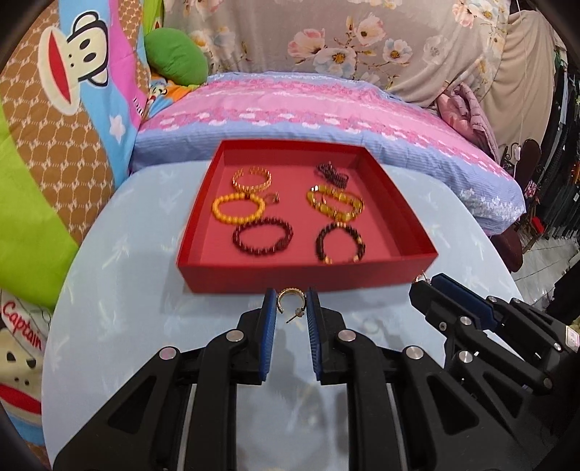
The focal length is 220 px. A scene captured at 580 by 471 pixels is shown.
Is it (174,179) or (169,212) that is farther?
(174,179)

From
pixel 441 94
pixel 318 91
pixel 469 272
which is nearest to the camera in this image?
pixel 469 272

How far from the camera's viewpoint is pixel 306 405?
0.137m

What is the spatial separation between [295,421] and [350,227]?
0.218 m

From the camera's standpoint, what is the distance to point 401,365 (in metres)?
0.063

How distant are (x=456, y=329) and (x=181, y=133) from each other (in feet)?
1.598

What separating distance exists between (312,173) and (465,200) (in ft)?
1.496

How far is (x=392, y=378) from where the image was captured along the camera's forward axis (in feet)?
0.207

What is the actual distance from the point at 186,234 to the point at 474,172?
69.0 centimetres

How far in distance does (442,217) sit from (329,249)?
0.226 meters

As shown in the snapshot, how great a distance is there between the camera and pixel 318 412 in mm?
133

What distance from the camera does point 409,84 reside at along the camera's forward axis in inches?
34.59

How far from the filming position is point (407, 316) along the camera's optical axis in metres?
0.194

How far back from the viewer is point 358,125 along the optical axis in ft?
1.547

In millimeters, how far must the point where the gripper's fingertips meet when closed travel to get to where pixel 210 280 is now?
81

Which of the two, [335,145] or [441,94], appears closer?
[335,145]

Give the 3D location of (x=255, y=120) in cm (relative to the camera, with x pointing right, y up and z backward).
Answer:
(-7.3, 24.1, -42.3)

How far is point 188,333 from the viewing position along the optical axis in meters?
0.168

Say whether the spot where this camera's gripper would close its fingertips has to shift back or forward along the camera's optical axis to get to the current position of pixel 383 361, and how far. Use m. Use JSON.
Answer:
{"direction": "back", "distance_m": 0.063}

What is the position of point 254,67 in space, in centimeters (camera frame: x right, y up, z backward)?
(-17.9, 84.4, -88.3)

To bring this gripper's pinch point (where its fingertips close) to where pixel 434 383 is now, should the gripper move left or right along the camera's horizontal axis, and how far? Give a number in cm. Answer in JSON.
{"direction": "right", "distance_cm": 4.8}

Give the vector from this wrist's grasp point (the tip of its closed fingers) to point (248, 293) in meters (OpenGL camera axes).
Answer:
(-0.038, -0.019, -0.068)

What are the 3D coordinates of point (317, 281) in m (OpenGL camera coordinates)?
(0.024, -0.040, -0.190)

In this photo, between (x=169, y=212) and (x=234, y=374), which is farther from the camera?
(x=169, y=212)

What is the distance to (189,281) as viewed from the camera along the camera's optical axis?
17.7 centimetres

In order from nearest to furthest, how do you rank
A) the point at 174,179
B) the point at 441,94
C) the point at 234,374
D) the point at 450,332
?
the point at 234,374, the point at 450,332, the point at 174,179, the point at 441,94

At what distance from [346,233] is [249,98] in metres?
0.528
